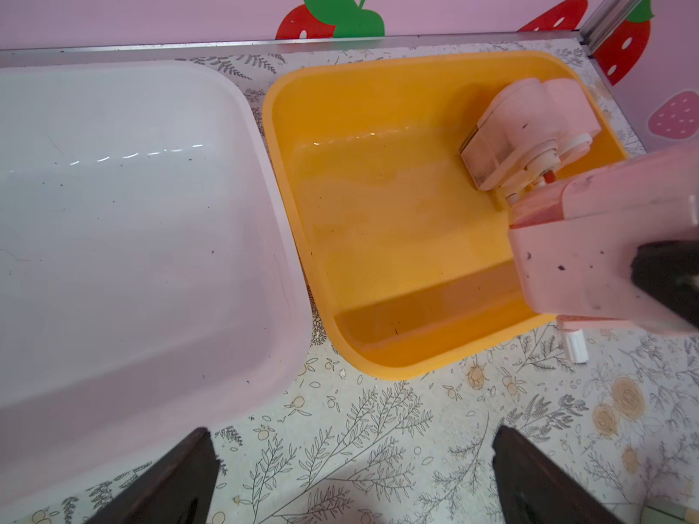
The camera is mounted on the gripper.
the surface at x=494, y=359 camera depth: 0.268 meters.
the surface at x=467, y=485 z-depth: 0.232 meters.
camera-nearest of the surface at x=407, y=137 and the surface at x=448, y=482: The surface at x=448, y=482.
